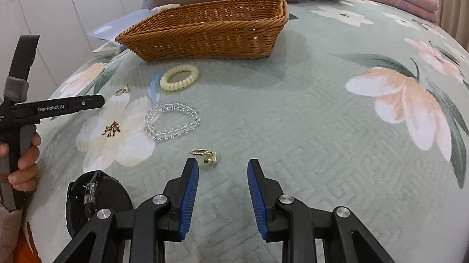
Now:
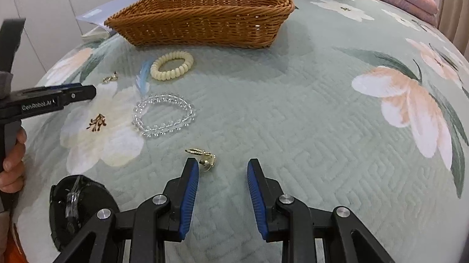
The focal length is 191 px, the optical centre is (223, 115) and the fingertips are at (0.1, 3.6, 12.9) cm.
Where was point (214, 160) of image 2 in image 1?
[216, 157]
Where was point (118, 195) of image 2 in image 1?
[131, 190]
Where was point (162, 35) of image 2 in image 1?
[169, 50]
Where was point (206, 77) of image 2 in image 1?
[210, 87]
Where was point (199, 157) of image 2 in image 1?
[202, 157]
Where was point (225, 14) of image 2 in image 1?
[225, 29]
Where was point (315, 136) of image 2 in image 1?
[308, 135]
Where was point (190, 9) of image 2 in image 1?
[194, 25]
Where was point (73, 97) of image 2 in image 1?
[83, 104]
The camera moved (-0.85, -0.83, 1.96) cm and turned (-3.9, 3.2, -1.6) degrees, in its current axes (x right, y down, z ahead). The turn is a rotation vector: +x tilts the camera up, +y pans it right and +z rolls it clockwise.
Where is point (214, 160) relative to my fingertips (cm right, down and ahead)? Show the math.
Same point in image 1: (216, 157)
Lens distortion: small
Corrected for the turn = (216, 157) rotated by (3.9, -3.2, 1.6) degrees = (204, 143)
Disparity in y = 143 - 160 = -17 px
Pixels from centre = 143 - 115 = 28 px
Depth = (focal length * move down - pixels from centre * move ahead) / disparity = (191 * (-0.83) - 28 * 1.96) / (-17) = (-158.53 - 54.88) / (-17) = -213.41 / (-17) = 12.6 cm
Right of the camera = (x - centre x) * depth / focal length = (214 - 223) * 12.6 / 191 = -0.6 cm
Down from the camera = (y - centre y) * depth / focal length = (160 - 115) * 12.6 / 191 = 3.0 cm
From the fingertips = (right, down, depth) - fingertips = (-0.6, 3.0, 12.6) - (0.1, 3.6, 12.9) = (-0.7, -0.6, -0.3) cm
Between the fingers? yes
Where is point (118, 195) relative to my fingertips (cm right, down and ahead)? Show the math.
Same point in image 1: (131, 190)
Lens distortion: too large to triangulate
Depth ~ 12.1 cm
Right of the camera ~ -8.1 cm
Down from the camera ~ 6.2 cm
From the fingertips = (right, down, depth) - fingertips = (-8.1, 6.2, 12.1) - (0.1, 3.6, 12.9) = (-8.2, 2.6, -0.8) cm
Between the fingers? no
